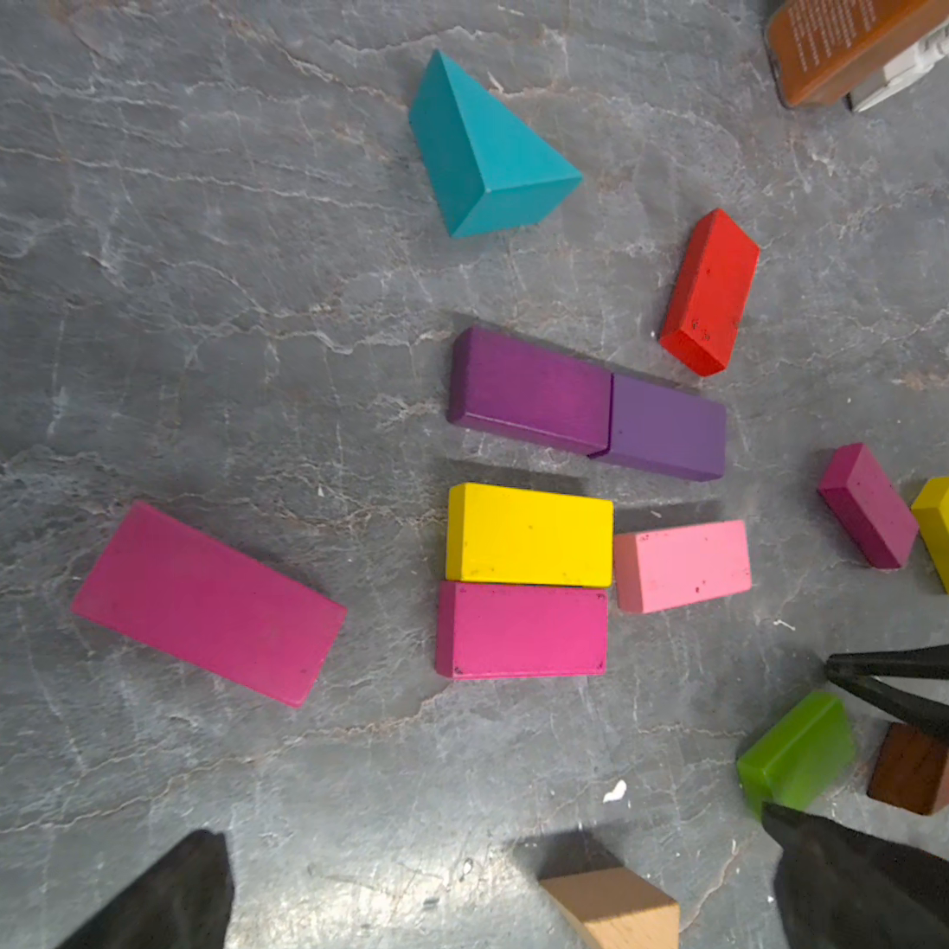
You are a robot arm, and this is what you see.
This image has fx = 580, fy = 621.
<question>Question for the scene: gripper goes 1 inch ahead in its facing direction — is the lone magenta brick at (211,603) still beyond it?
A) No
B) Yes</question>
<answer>B</answer>
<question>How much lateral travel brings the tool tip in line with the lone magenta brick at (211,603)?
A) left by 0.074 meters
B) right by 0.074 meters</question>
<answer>A</answer>
